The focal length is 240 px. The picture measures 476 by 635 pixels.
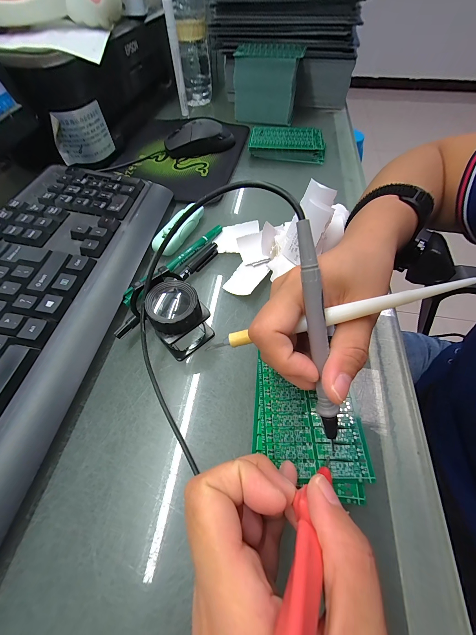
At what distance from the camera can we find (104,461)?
0.546 feet

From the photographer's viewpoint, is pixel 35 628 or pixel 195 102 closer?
pixel 35 628

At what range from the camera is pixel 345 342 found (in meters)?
0.133

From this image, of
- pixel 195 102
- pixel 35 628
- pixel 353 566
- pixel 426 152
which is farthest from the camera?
pixel 195 102

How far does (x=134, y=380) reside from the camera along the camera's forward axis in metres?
0.196

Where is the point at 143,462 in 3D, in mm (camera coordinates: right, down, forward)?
(-65, 100, 166)

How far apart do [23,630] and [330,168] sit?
532 millimetres

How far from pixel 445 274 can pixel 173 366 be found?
25.4 centimetres

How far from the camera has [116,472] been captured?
0.163 meters

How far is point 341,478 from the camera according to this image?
0.495ft

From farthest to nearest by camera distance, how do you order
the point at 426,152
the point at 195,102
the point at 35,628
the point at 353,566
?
1. the point at 195,102
2. the point at 426,152
3. the point at 35,628
4. the point at 353,566

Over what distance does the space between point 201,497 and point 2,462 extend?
5.72 inches

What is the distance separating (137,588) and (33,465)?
0.319 ft

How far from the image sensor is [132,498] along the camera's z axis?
6.11 inches

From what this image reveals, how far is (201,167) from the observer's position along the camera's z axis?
0.376 m

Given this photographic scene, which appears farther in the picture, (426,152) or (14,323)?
(426,152)

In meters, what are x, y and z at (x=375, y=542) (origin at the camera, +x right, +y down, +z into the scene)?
(0.082, 0.134, 0.143)

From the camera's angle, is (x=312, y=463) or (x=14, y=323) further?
(x=14, y=323)

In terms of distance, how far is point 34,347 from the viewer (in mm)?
185

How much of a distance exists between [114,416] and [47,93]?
39.1cm

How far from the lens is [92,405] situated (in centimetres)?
18.7

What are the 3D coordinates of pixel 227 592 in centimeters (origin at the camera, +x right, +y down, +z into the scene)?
(-0.3, 8.7, 7.6)

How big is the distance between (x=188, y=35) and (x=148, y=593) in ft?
2.371
